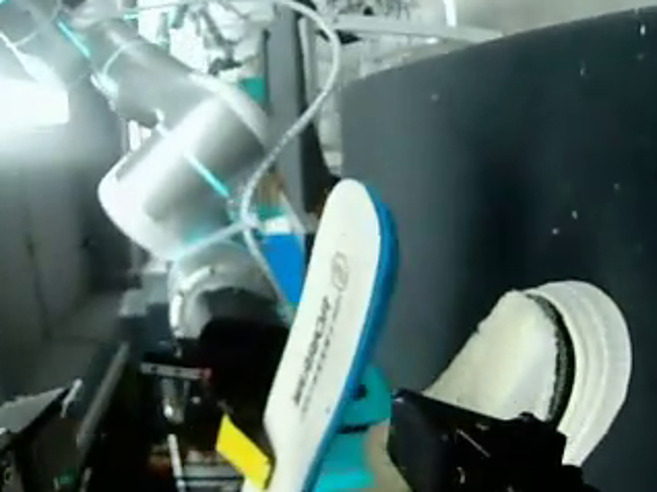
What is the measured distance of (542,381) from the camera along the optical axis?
0.537 feet

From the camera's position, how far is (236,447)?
200mm

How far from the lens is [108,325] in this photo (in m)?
4.958

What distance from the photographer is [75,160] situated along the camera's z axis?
4.717m

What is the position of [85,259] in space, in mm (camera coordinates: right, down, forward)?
(-3139, 178, 5072)

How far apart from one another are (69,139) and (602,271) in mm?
5507

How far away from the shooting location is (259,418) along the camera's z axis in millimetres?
214

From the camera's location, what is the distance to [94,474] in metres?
3.578

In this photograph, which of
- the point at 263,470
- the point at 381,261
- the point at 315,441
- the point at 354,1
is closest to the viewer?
the point at 381,261

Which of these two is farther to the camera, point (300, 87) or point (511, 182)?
point (300, 87)

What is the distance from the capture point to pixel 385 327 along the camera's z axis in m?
0.537

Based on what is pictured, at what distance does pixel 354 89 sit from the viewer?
616mm

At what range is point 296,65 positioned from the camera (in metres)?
1.221

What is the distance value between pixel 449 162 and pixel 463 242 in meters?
0.067

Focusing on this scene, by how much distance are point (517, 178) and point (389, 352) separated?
319 mm

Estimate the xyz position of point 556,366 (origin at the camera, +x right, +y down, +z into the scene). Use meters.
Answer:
(0.098, 0.048, 0.160)

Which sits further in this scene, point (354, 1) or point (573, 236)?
point (354, 1)

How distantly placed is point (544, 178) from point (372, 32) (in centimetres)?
118.8

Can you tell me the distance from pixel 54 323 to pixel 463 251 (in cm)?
510.5

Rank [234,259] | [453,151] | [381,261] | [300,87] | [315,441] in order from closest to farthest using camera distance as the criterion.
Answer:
1. [381,261]
2. [315,441]
3. [453,151]
4. [234,259]
5. [300,87]

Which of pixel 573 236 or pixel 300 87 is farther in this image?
pixel 300 87

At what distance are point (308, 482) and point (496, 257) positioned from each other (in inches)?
8.02

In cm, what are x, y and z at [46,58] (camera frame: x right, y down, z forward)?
(-39.1, -27.8, 49.1)
